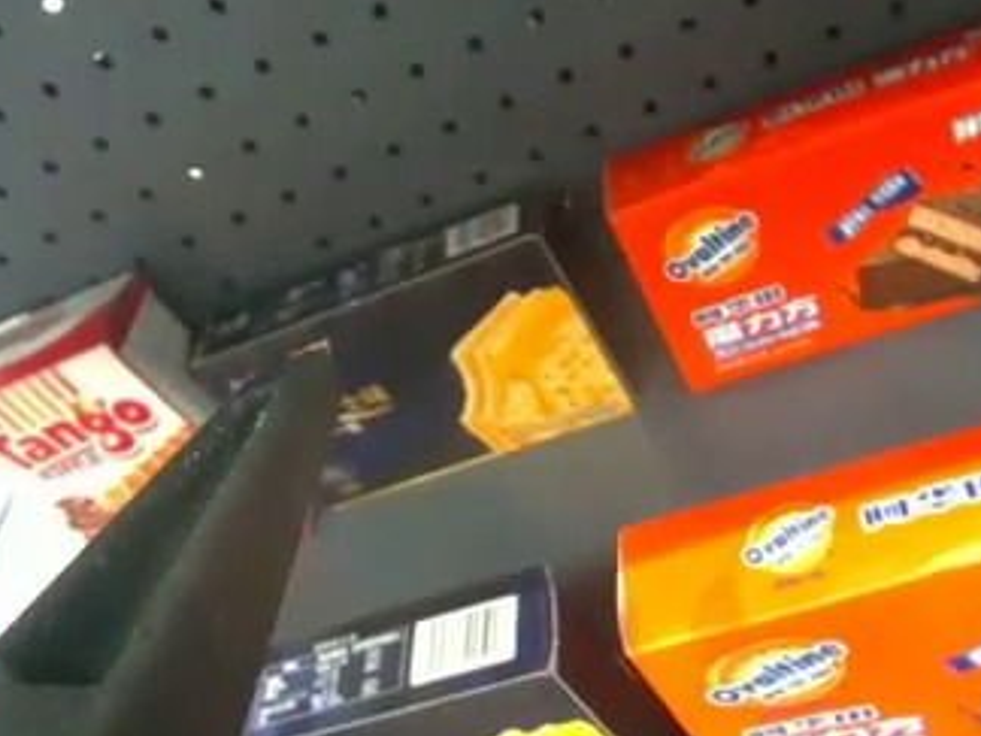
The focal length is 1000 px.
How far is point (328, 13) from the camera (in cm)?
35.0
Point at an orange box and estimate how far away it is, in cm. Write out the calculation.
Pixel: (861, 210)
Opposite edges: (829, 84), (909, 322)
Size in pixels = √((909 - 829)² + (322 - 84)²) = 251 px
Actual size ≈ 10.5 cm
Depth = focal length × actual size / size in pixels = 1000 × 10.5 / 251 = 41.8 cm
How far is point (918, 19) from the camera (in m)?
0.375
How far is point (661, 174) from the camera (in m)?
0.382
